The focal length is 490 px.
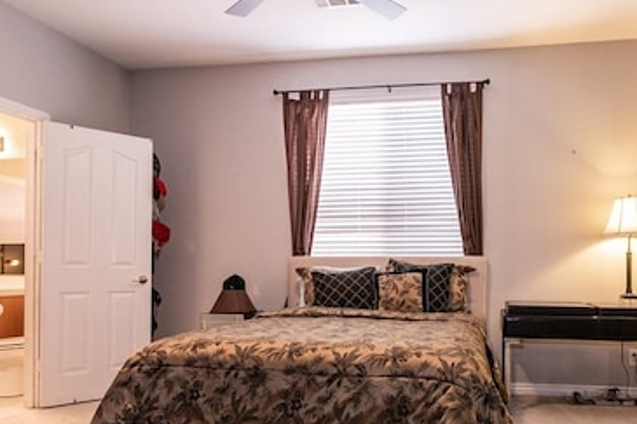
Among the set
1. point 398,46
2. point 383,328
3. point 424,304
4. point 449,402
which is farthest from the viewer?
point 398,46

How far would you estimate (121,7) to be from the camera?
155 inches

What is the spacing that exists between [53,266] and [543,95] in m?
3.97

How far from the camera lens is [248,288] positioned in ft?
14.8

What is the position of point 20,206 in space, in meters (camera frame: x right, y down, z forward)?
(-2.83, 0.00, 5.47)

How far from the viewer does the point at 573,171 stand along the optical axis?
3698 millimetres

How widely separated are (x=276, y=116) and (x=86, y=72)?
156 cm

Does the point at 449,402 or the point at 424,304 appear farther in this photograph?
the point at 424,304

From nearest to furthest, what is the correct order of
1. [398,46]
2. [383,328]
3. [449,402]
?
[449,402], [383,328], [398,46]

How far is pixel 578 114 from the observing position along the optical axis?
373 cm

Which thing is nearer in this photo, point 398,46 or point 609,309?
point 609,309

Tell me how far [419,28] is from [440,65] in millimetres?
459

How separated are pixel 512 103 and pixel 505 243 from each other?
114 cm

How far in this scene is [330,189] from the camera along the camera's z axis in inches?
172

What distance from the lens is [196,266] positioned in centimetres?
469

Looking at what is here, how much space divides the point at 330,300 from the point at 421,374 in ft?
5.95

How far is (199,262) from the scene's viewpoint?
15.4 ft

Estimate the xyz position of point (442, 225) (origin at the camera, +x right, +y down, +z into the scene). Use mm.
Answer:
(1055, 119, 4009)

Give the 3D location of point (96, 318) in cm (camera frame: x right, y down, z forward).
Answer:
(-167, 85, 413)

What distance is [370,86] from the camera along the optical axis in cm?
432

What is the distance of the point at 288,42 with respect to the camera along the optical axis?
424cm

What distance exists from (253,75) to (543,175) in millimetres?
2678

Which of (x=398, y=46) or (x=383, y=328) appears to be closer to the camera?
(x=383, y=328)
